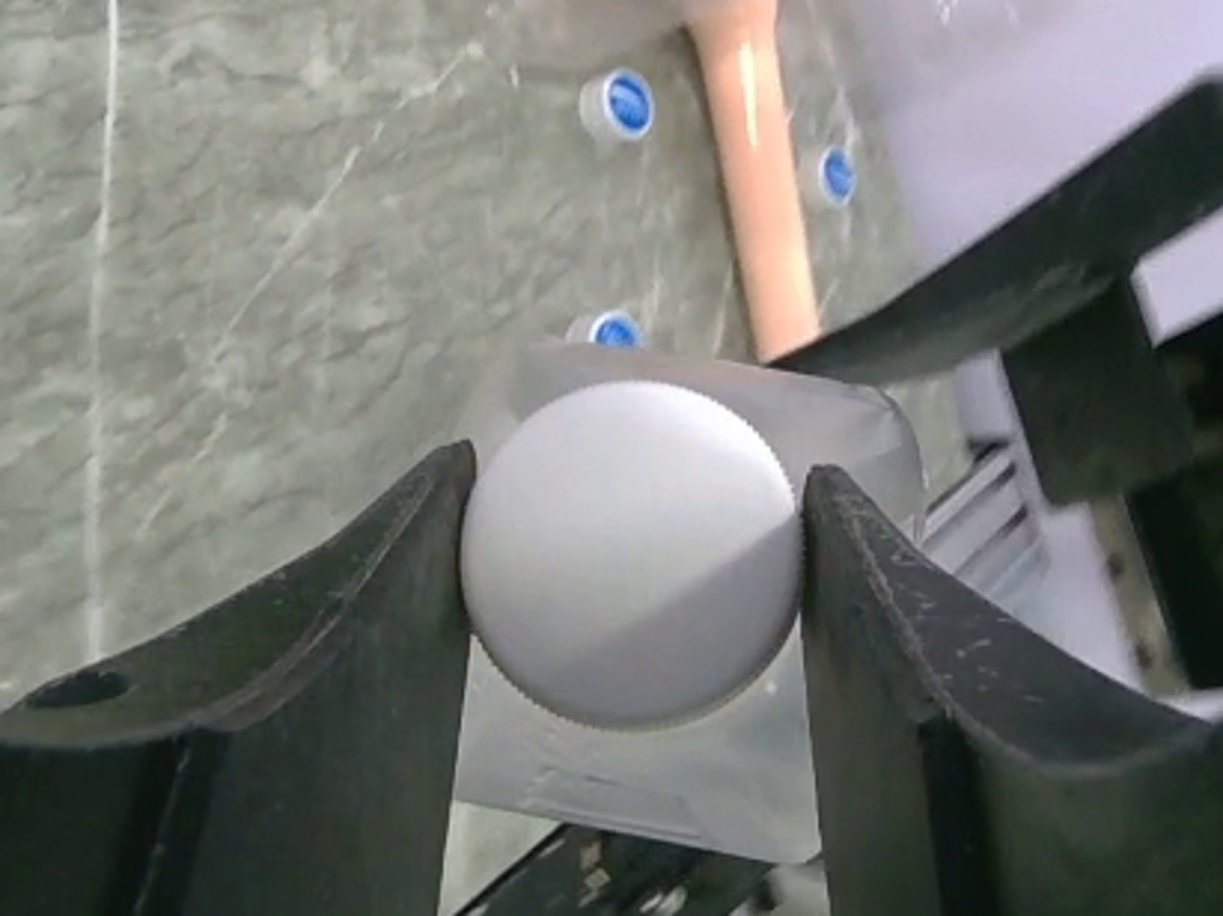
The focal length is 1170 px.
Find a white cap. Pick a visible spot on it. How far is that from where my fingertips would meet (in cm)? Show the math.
Where the fingertips would meet: at (649, 482), depth ~ 14.9 cm
White cap: at (629, 530), depth ~ 12.8 cm
Ahead = object depth - fingertip depth = 12.8 - 14.9 = -2.1 cm
Right of the fingertips ~ -0.1 cm
Down from the fingertips ~ 0.3 cm
Straight-line distance = sqrt(ahead**2 + right**2 + down**2) = sqrt((-2.1)**2 + (-0.1)**2 + 0.3**2) = 2.1 cm
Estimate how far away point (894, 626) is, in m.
0.091
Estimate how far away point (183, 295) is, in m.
0.360
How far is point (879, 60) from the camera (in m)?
0.670
